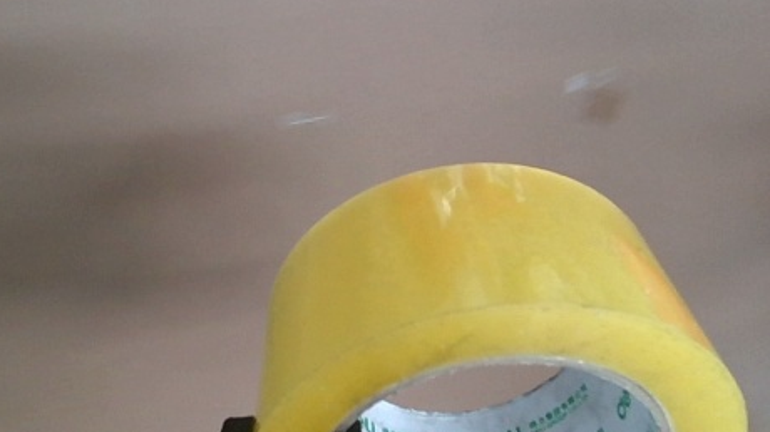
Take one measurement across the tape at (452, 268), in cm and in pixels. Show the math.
True size ≈ 9.3 cm
Edge pixels: (264, 362), (725, 367)
Apparent size = √((725 − 264)² + (367 − 362)²) = 461 px
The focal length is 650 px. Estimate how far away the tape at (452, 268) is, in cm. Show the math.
Depth = focal length × true size ÷ apparent size = 650 × 9.3 ÷ 461 = 13.1 cm
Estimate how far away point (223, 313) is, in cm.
44.4
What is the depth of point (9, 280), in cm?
39.4
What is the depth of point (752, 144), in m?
0.529
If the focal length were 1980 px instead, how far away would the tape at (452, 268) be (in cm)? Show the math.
Depth = focal length × true size ÷ apparent size = 1980 × 9.3 ÷ 461 = 39.9 cm
